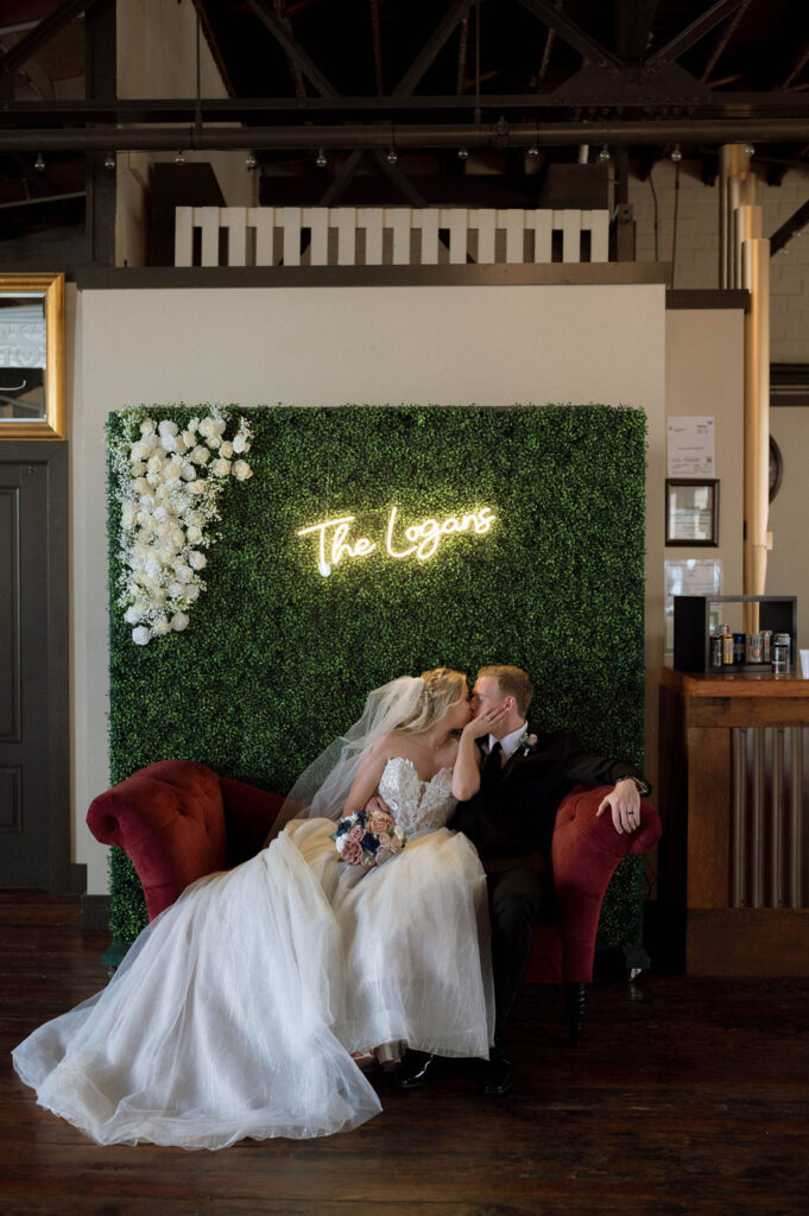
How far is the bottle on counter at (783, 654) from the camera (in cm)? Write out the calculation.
Edge pixels: (781, 633), (782, 675)
Physical size ~ 19.5 cm
Size in the image = sqrt((782 - 781)**2 + (675 - 633)**2) = 42 px
Focal length ~ 970 px
Distance from the camera = focal length * physical size / size in the image = 970 * 19.5 / 42 = 450.4 cm
